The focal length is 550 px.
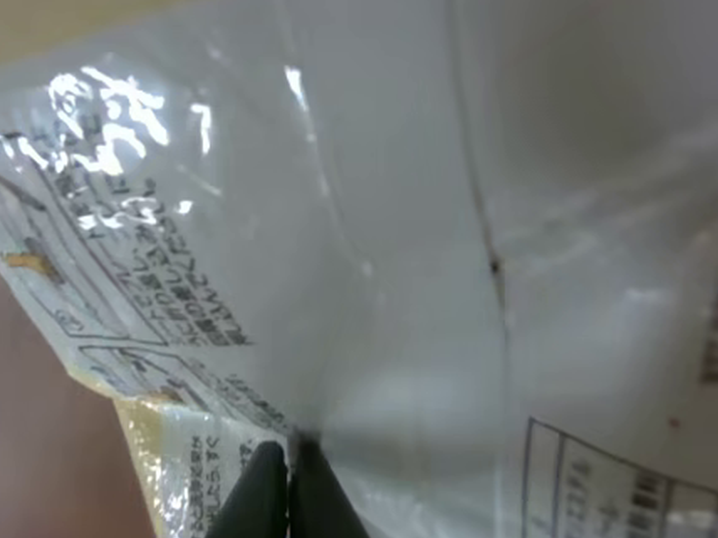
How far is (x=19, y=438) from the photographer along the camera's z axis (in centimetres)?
13.8

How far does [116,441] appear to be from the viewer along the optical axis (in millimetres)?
130

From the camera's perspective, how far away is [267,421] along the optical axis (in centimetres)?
11.5

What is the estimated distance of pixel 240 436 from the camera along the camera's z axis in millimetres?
117

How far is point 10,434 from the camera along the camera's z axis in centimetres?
13.8

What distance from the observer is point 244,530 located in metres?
0.062

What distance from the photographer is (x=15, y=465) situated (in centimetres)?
14.6
